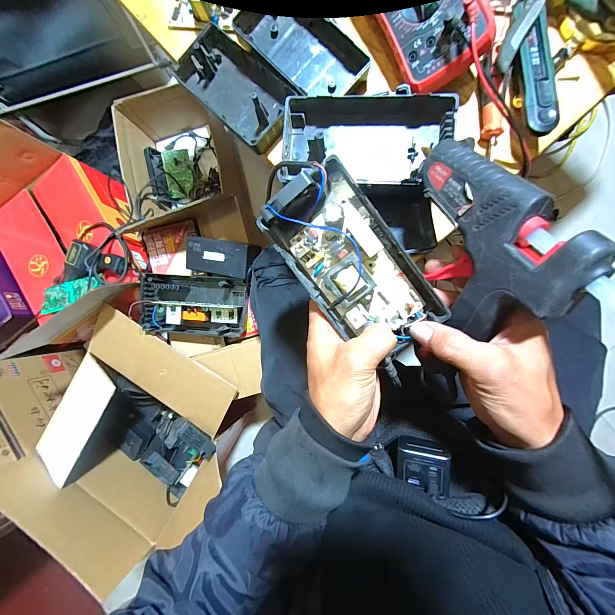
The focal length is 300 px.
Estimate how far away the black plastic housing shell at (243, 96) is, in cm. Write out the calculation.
Opposite edges: (187, 48), (282, 132)
Actual size ≈ 15.5 cm
Apparent size = √((282 - 187)² + (132 - 48)²) = 127 px
Distance = focal length × actual size / apparent size = 300 × 15.5 / 127 = 36.6 cm
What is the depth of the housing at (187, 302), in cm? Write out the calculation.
Opposite edges: (140, 302), (247, 310)
Actual size ≈ 22.9 cm
Apparent size = √((247 - 140)² + (310 - 302)²) = 107 px
Distance = focal length × actual size / apparent size = 300 × 22.9 / 107 = 64.2 cm
